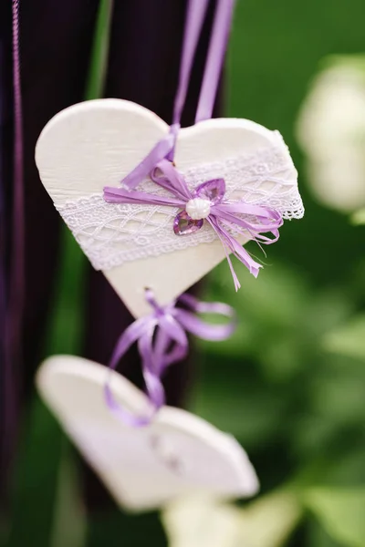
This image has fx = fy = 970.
[request] Now find how far the lace edging on heart at (157,221) is from the white wooden heart at (149,229). In inches, please.
[reply] 0.2 inches
[request] Relative to the camera, is the white wooden heart at (149,229) nearer than the ribbon loop at (163,345)?
1) Yes 2) No
[reply] 1
[request] Under 20 inches from the camera, the purple ribbon bow at (206,211)?
1) Yes 2) No
[reply] 1
[request] I'm checking: the surface at (91,217) further than 8 inches from the camera?
1) No 2) Yes
[reply] 2
[request] distance from camera to the lace edging on heart at (157,221)?
1) 13.8 inches 2) 5.5 inches 3) 21.9 inches 4) 8.7 inches
[reply] 1
[request] Judge whether the surface at (226,449) lies more than 8 inches away from the camera.
1) Yes 2) No
[reply] 1
[request] How far apart are the ribbon loop at (163,345) and the purple ribbon bow at (206,211) in real space, point to point?
1) 1.0 inches 2) 2.0 inches 3) 4.2 inches
[reply] 3
